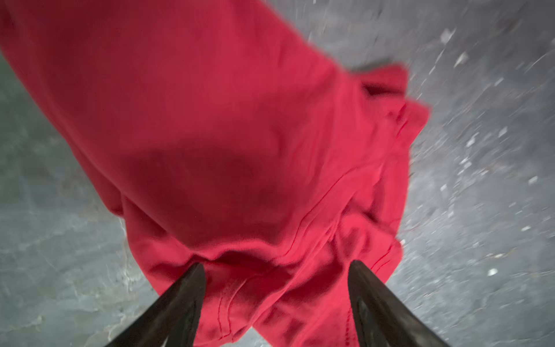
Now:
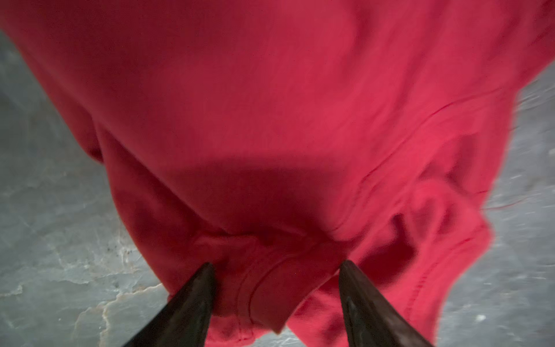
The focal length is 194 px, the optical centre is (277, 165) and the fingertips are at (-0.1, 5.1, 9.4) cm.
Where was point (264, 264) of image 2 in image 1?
[237, 282]
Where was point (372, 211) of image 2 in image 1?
[310, 239]
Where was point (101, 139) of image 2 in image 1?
[123, 203]
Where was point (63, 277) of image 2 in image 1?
[77, 306]
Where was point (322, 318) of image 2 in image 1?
[283, 323]
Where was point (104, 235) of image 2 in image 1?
[114, 269]
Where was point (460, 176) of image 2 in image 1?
[377, 210]
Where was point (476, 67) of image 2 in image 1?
[363, 148]
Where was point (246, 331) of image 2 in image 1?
[224, 333]
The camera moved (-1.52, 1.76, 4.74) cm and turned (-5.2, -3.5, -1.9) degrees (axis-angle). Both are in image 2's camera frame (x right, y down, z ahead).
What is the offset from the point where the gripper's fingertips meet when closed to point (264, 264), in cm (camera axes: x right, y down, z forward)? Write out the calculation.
In image 1: (237, 282)
Lens distortion: small
Without the rotation = (237, 282) rotated by (5.2, 3.5, 1.9) degrees = (247, 257)
Shift in x = 247 - 264 = -17 px
Pixels from centre = 247 - 277 = -30 px
Depth = (focal length × move right - pixels from centre × move ahead) / shift = (194 × (-1.52) - (-30) × 4.74) / (-17) = (-294.88 - (-142.2)) / (-17) = -152.68 / (-17) = 9.0 cm
Right of the camera ≈ -0.6 cm
Down from the camera ≈ 4.3 cm
From the fingertips = (right, down, depth) - fingertips = (-0.6, 4.3, 9.0) - (-0.1, 5.1, 9.4) = (-0.5, -0.8, -0.4) cm
If I closed now, would that point be between the fingertips? yes
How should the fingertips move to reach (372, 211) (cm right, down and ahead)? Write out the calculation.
In image 1: (310, 239)
Lens distortion: small
Without the rotation = (310, 239) rotated by (5.2, 3.5, 1.9) degrees = (319, 221)
Shift in x = 319 - 372 = -53 px
Pixels from centre = 319 - 277 = 42 px
Depth = (focal length × move right - pixels from centre × move ahead) / shift = (194 × (-1.52) - 42 × 4.74) / (-53) = (-294.88 - 199.08) / (-53) = -493.96 / (-53) = 9.3 cm
Right of the camera = (x - centre x) × depth / focal length = (372 - 277) × 9.3 / 194 = 4.6 cm
Down from the camera = (y - centre y) × depth / focal length = (211 - 165) × 9.3 / 194 = 2.2 cm
From the fingertips = (right, down, depth) - fingertips = (4.6, 2.2, 9.3) - (-0.1, 5.1, 9.4) = (4.7, -2.9, -0.1) cm
If I closed now, would that point be between the fingertips? no
